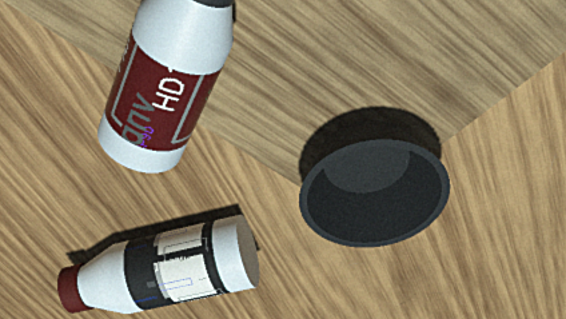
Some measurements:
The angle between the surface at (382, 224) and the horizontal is 69°.
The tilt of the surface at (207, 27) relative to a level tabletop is 32°.
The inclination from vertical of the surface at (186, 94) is 67°.
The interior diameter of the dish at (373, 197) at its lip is 71 mm.
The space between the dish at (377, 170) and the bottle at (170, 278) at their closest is 42 mm.
